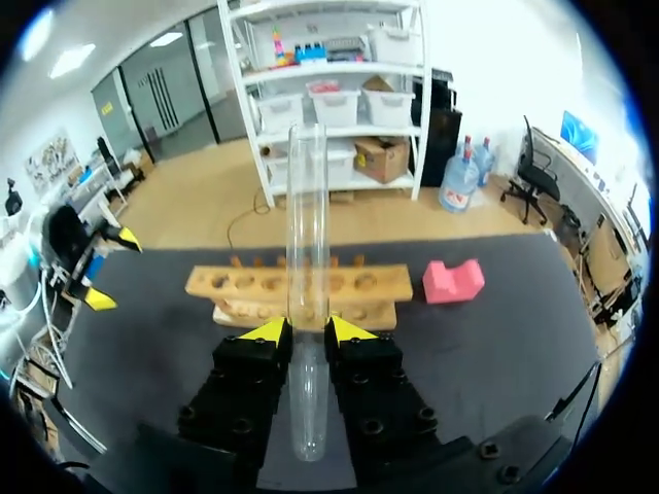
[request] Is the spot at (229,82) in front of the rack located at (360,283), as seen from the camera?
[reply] nope
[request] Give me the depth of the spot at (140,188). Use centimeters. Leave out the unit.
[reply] 249.1
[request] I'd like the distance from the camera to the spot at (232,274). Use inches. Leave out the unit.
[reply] 8.7
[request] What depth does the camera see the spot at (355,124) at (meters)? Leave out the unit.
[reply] 1.196
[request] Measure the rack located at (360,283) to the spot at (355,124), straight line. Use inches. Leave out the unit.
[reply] 49.9
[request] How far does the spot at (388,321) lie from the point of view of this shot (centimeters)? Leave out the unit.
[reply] 23.8
